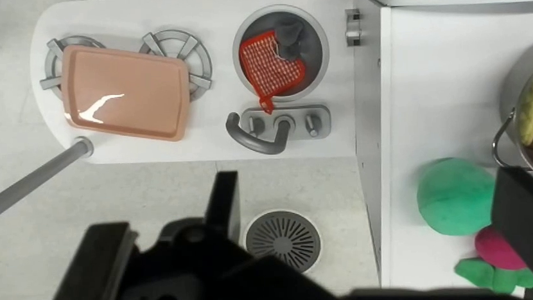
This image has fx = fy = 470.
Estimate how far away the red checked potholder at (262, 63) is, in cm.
81.0
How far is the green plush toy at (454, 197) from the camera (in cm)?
42.7
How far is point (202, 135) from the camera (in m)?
0.848
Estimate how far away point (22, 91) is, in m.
1.373
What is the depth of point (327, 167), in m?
1.357
